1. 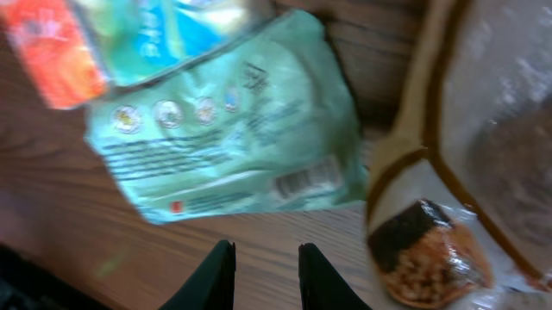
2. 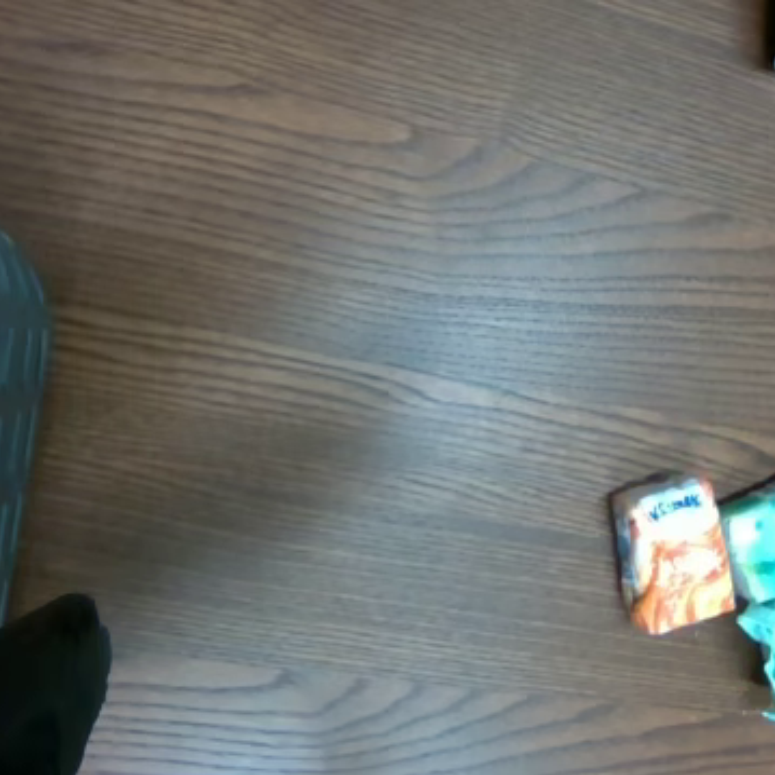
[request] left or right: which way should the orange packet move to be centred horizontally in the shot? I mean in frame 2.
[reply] left
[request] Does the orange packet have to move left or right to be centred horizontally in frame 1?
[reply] right
